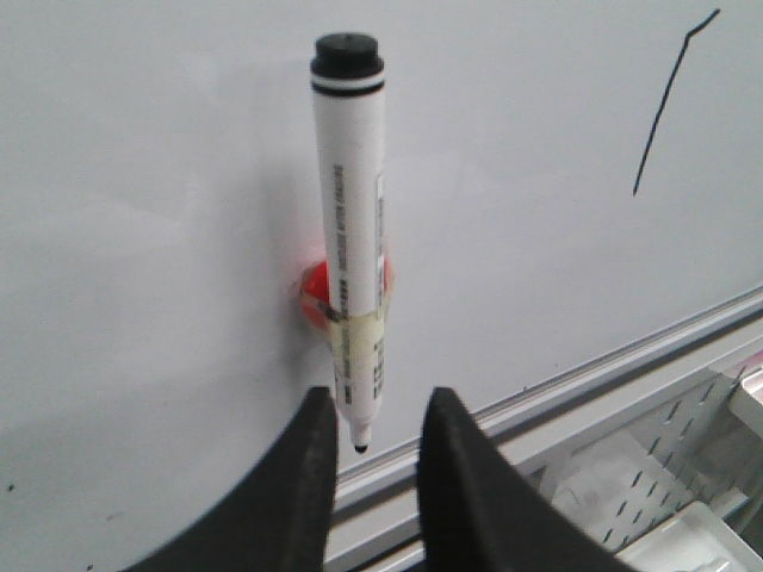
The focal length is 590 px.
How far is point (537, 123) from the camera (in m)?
0.188
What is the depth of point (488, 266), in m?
0.216
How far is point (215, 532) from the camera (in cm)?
6.7
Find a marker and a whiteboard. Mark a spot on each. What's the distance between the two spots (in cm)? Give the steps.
Marker: pixel (348, 66), depth ≈ 12.1 cm
Whiteboard: pixel (160, 207), depth ≈ 14.0 cm
Offset in the image plane ≈ 5.3 cm
Depth offset = 14.0 − 12.1 = 1.9 cm
Distance = √(offset in the image plane² + depth offset²) = √(5.3² + 1.9²) = 5.6 cm
